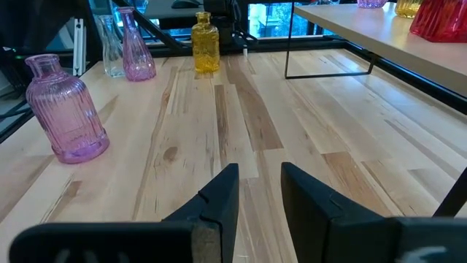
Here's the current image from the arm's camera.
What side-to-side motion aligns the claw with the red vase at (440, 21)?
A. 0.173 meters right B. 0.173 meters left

A.

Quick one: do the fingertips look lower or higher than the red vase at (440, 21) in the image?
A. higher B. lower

B.

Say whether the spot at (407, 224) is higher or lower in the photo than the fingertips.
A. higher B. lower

B.

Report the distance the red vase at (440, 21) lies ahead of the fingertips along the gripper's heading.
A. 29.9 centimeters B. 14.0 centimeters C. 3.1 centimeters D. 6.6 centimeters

B.

